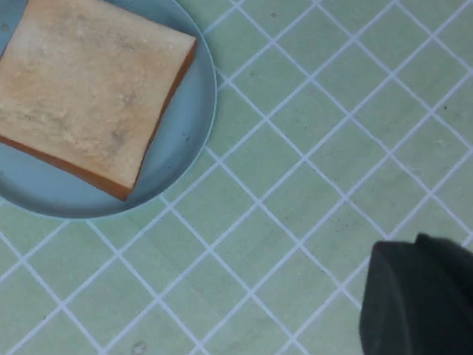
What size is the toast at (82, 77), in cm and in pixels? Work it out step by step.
True size ≈ 12.1 cm
Endpoints: (44, 160), (116, 6)
Size in pixels = √((116 - 44)² + (160 - 6)²) = 170 px
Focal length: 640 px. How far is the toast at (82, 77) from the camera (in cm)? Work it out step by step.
Distance from the camera = focal length × true size / size in pixels = 640 × 12.1 / 170 = 45.6 cm
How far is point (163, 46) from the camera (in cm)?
45.2
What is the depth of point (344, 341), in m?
0.431
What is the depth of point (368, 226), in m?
0.463
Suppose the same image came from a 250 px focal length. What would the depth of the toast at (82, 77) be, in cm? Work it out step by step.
Distance from the camera = focal length × true size / size in pixels = 250 × 12.1 / 170 = 17.8 cm
